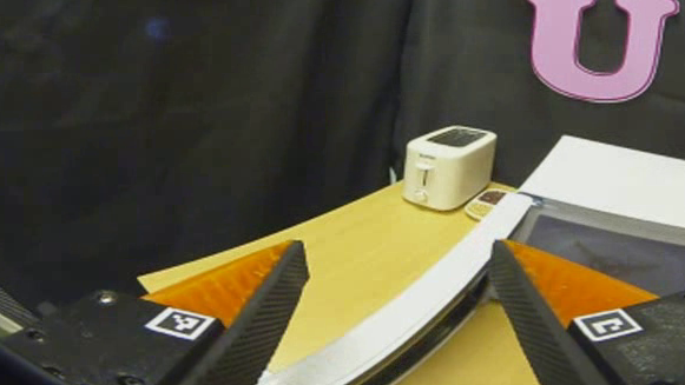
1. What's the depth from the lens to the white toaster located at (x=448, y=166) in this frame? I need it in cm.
67 cm.
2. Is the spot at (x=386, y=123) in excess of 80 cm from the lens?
Yep.
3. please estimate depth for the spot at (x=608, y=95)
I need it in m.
0.56 m.
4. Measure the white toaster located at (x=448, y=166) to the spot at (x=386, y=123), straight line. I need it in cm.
37 cm.
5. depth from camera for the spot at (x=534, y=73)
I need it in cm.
69 cm.
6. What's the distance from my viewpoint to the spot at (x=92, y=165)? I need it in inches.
24 in.
